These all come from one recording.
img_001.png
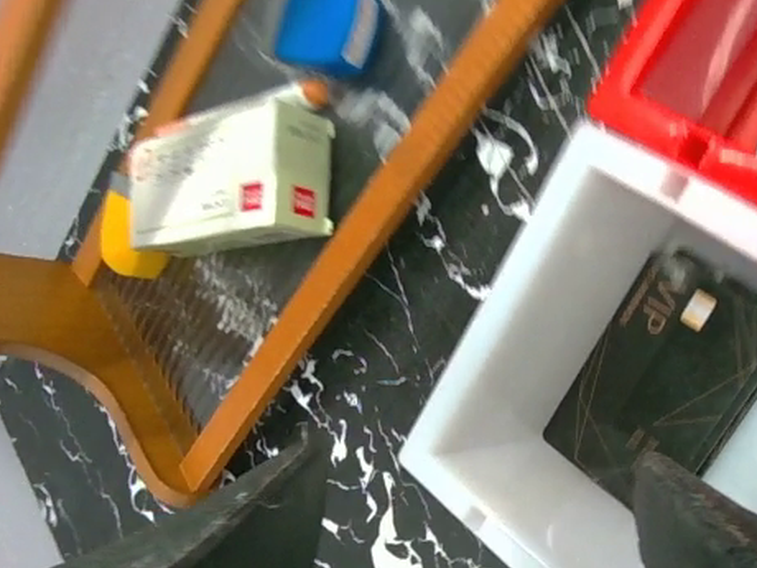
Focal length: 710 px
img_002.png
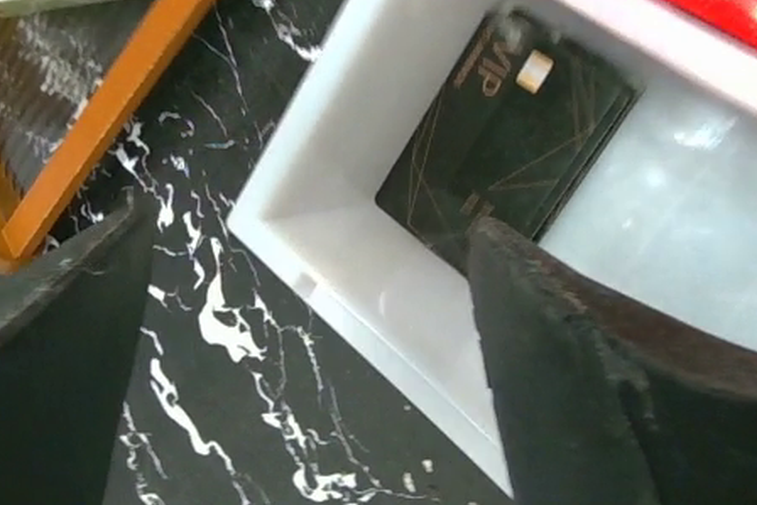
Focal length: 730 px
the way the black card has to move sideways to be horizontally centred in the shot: left.
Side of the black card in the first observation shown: right.
